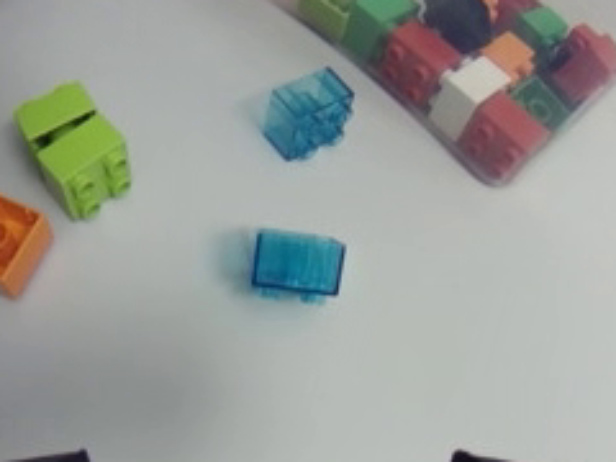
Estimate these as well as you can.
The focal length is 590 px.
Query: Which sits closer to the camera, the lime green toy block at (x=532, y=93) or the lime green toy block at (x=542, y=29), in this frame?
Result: The lime green toy block at (x=542, y=29) is in front.
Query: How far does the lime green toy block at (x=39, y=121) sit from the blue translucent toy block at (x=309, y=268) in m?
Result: About 0.124 m.
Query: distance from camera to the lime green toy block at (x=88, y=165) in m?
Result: About 0.209 m.
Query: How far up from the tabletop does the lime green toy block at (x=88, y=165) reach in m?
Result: It stands 0.031 m high.
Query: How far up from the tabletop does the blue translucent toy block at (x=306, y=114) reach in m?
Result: Its top is 0.031 m up.
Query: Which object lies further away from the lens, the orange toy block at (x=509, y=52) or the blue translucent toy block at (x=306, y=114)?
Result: The blue translucent toy block is farther.
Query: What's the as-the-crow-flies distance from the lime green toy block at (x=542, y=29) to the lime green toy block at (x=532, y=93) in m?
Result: It comes to 0.032 m.
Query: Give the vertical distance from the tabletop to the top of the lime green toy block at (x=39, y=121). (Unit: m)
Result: Its top is 0.031 m up.
